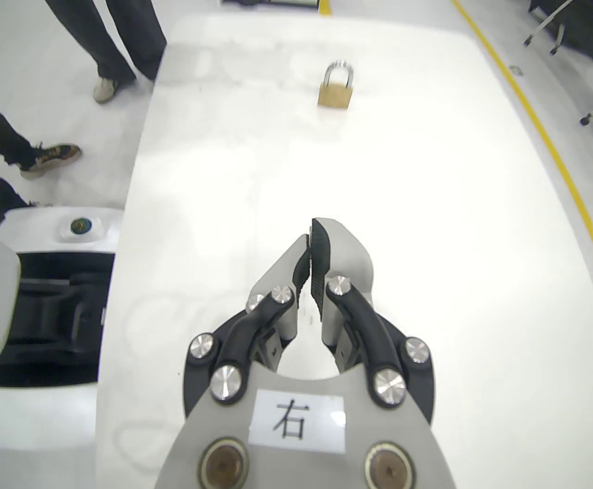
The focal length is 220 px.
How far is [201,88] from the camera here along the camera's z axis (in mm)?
320

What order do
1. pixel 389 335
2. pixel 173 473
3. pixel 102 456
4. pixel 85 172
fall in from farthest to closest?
pixel 85 172 → pixel 102 456 → pixel 389 335 → pixel 173 473

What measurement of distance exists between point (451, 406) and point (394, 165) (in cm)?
26.7

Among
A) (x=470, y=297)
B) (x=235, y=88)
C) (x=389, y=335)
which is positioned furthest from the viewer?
(x=235, y=88)

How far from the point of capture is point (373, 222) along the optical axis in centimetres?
25.6

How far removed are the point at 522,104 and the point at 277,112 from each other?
2030 mm

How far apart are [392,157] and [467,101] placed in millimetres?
194

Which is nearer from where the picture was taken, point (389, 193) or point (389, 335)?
point (389, 335)

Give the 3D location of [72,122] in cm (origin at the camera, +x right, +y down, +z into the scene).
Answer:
(-120.7, -60.4, 110.1)

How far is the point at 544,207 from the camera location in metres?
0.284

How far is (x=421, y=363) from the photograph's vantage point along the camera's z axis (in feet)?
0.214

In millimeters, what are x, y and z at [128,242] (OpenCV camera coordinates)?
(-182, 8, 234)

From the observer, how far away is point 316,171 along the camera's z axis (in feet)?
0.906

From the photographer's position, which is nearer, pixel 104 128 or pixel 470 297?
pixel 470 297

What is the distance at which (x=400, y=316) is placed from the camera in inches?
8.79

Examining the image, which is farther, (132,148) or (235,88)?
(132,148)

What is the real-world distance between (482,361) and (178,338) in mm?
300

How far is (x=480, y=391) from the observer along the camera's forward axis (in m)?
0.205

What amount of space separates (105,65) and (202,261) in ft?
4.623

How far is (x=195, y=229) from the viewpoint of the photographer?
0.243 metres

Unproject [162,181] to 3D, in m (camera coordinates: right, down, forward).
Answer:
(-0.161, -0.064, 0.262)

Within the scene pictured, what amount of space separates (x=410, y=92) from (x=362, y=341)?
1.324 ft

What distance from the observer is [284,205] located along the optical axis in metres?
0.257
